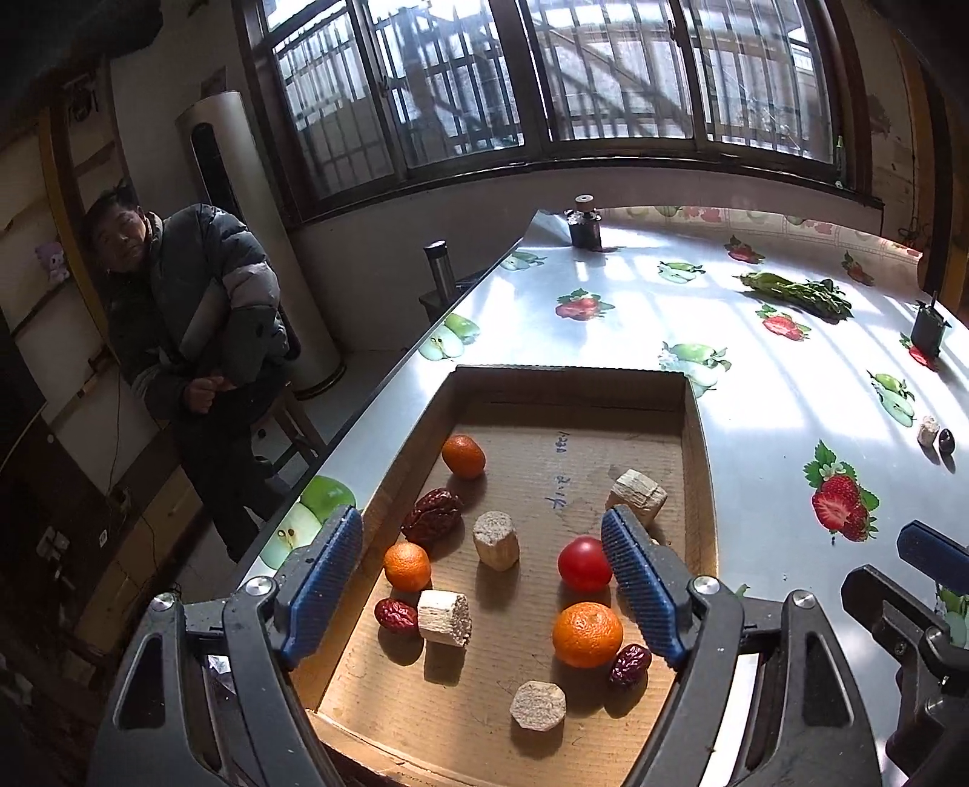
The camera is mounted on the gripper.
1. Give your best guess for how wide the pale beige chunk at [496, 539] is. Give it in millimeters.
around 24 mm
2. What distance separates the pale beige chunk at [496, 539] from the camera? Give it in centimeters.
around 19.7 cm
